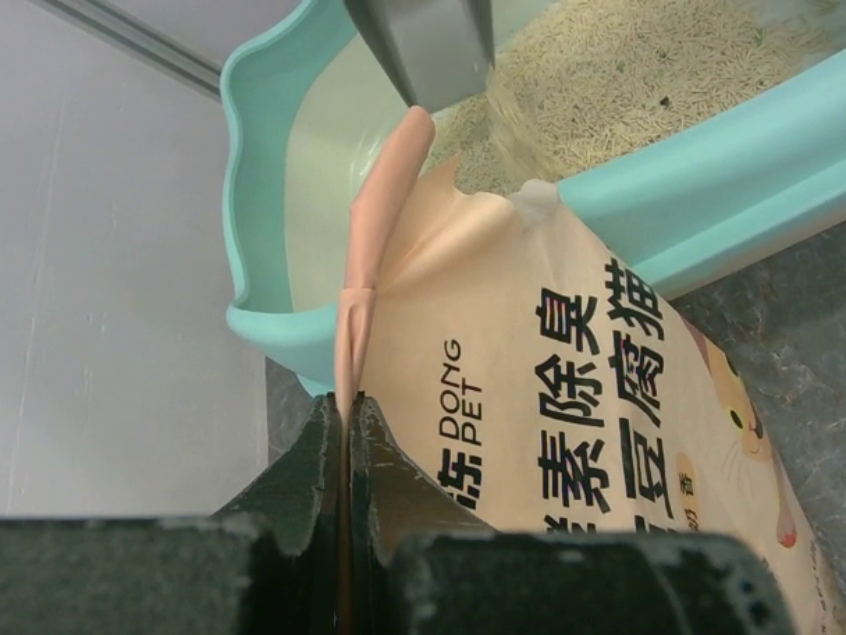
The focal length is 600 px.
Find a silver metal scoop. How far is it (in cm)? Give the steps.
Location: (426, 35)
Edge pixels: (374, 56), (493, 56)
Size in the image = 493 - 374 = 119 px
Actual size ~ 7.0 cm
Distance = focal length * actual size / size in the image = 600 * 7.0 / 119 = 35.3 cm
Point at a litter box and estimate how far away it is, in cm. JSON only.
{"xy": [700, 202], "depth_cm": 25.5}
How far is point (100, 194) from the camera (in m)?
0.613
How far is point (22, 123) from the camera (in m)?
0.578
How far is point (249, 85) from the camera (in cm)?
49.8
